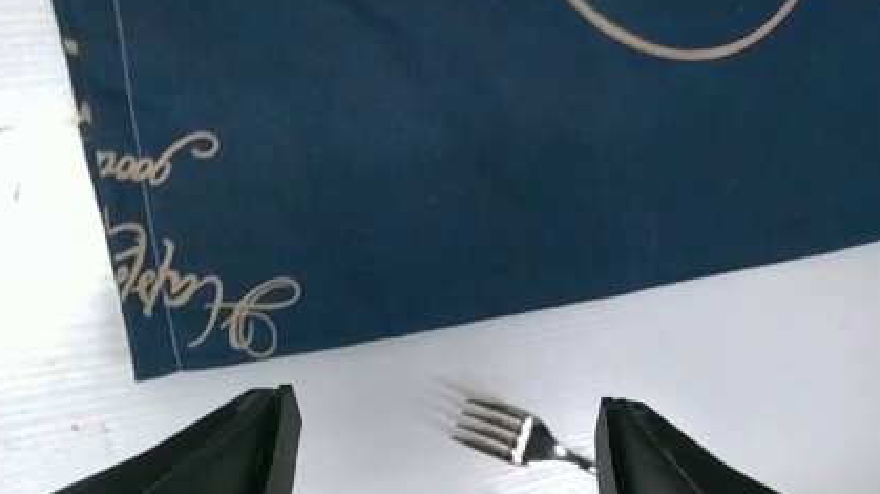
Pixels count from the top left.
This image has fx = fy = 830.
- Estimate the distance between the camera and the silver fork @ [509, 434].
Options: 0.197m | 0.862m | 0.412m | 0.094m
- 0.412m
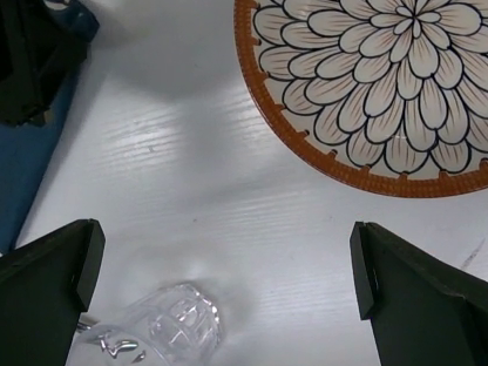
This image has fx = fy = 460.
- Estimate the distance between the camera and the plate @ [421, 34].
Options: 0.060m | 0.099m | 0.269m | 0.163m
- 0.269m
